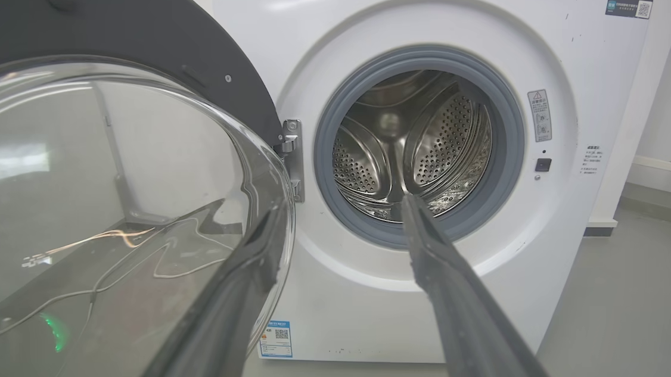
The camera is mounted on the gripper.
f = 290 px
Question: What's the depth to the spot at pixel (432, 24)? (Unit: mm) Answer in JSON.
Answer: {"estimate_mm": 396}

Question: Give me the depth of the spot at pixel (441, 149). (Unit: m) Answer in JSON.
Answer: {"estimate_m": 0.843}

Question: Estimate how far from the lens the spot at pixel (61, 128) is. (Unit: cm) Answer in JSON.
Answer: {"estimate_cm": 20.0}

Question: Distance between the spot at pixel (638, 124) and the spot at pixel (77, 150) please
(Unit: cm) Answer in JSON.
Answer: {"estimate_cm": 148.2}

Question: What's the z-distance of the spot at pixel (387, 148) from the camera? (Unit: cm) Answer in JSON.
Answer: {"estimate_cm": 85.4}

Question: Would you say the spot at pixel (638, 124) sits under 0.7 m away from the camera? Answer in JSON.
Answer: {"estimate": false}

